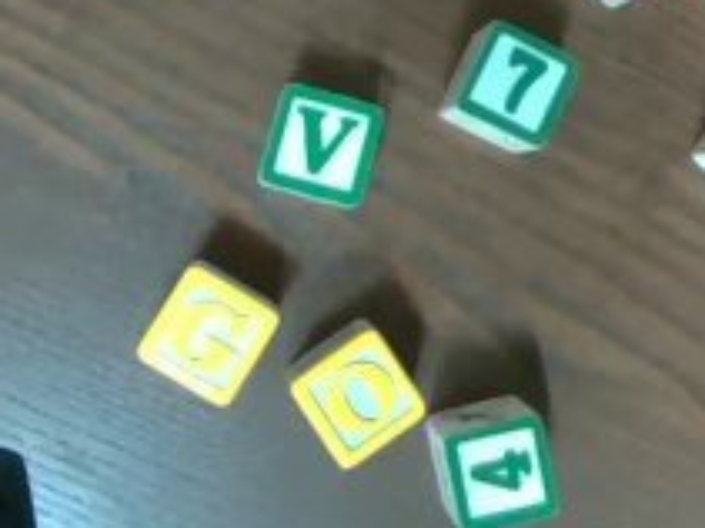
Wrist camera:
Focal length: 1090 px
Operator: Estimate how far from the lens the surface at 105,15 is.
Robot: 33.3 centimetres
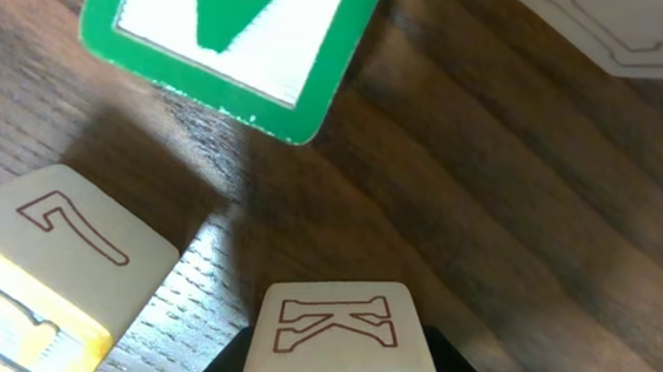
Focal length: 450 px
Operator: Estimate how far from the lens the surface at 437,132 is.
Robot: 8.5 centimetres
